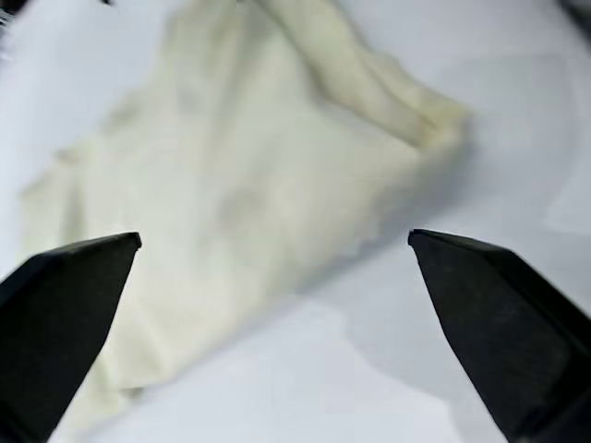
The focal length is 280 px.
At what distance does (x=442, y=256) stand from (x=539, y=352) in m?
0.032

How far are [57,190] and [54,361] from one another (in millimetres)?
318

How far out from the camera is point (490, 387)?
63 mm

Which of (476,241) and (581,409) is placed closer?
(581,409)

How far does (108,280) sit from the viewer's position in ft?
0.274

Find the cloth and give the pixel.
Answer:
(241, 203)

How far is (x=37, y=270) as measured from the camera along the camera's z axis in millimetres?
60

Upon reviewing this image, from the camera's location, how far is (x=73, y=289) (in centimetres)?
6.9

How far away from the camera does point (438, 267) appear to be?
0.271ft

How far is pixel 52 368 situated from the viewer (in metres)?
0.061

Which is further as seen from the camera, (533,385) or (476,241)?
(476,241)

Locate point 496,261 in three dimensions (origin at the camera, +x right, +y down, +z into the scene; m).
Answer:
(0.045, 0.006, 0.063)

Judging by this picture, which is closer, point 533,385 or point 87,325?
point 533,385

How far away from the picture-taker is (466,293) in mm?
70

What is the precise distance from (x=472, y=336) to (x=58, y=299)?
0.320 feet

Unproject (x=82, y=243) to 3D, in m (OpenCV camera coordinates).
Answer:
(-0.061, 0.003, 0.081)

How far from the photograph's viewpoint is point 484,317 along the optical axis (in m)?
0.064
